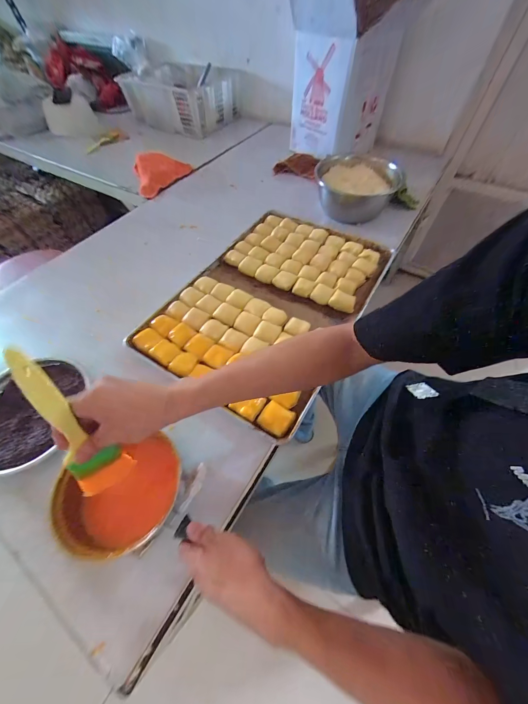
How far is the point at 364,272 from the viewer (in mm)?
654

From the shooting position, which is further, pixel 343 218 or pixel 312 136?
pixel 312 136

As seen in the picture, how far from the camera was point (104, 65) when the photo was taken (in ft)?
3.575

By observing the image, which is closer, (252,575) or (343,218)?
(252,575)

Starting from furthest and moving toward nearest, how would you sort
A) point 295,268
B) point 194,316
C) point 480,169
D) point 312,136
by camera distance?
point 480,169 → point 312,136 → point 295,268 → point 194,316

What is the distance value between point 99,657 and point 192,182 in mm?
1184

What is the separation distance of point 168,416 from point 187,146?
4.641 ft

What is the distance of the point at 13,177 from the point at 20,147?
0.340 metres

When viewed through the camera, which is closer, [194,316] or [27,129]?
[194,316]

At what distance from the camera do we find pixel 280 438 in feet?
1.419

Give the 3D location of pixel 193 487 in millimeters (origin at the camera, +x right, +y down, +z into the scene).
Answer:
(-113, 218, 414)

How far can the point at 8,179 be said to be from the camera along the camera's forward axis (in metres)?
1.264

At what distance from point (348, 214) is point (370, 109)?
51.6 cm

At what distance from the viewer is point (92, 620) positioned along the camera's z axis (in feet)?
1.078

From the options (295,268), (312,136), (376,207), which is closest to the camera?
(295,268)

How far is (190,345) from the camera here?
531 mm

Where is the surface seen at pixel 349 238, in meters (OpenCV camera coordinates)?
(0.241, -0.318, 0.725)

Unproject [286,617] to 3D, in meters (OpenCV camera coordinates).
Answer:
(0.020, 0.236, 0.230)

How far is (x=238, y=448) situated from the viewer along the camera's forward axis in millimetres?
451

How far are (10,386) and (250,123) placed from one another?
1.325 m

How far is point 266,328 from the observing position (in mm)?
549

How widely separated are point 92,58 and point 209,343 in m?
1.458

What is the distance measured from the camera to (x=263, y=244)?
0.690m
